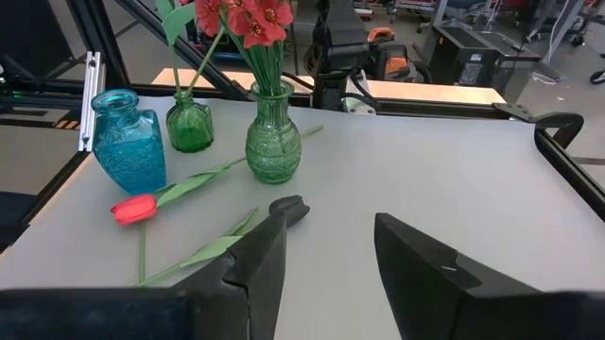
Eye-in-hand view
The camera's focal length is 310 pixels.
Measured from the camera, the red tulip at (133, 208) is 13.3 inches away.
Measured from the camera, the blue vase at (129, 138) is 13.0 inches away.
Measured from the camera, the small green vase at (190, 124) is 17.3 inches away.
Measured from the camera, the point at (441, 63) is 79.8 inches away.
